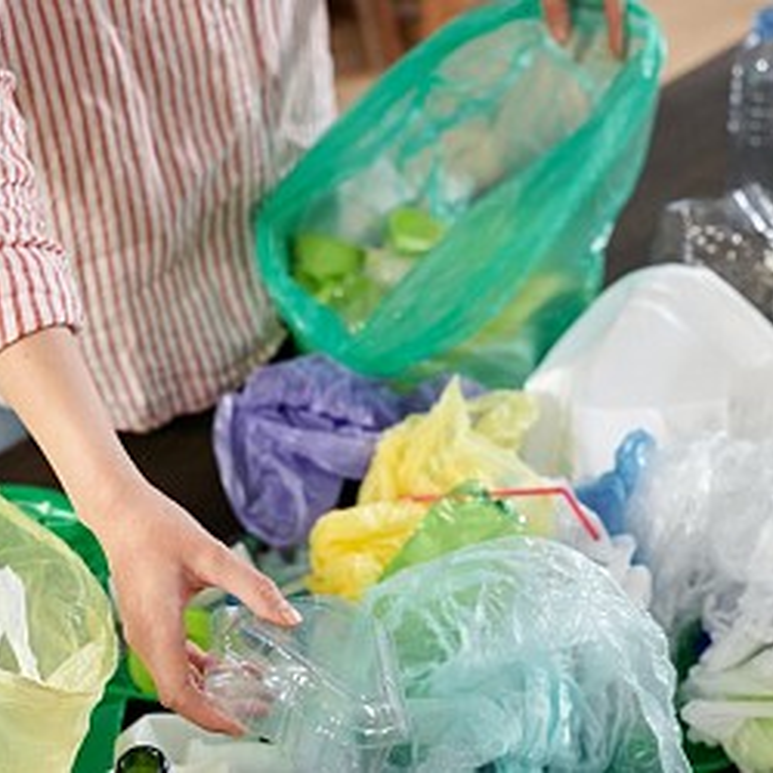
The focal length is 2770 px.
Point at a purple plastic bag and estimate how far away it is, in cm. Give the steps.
Location: (301, 440)
Edges: (230, 502), (434, 384)
Span in pixels = sqrt((434 - 230)^2 + (502 - 384)^2) = 236 px
True span ≈ 18.8 cm
Distance = focal length * true span / span in pixels = 2770 * 18.8 / 236 = 220.7 cm
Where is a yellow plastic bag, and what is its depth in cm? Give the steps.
Location: (422, 483)
Edges: (307, 579), (533, 403)
Span in pixels = sqrt((533 - 307)^2 + (579 - 403)^2) = 286 px
True span ≈ 21.9 cm
Distance = focal length * true span / span in pixels = 2770 * 21.9 / 286 = 212.1 cm
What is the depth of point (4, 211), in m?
1.938
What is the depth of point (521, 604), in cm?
191.5
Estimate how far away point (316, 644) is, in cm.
190.2
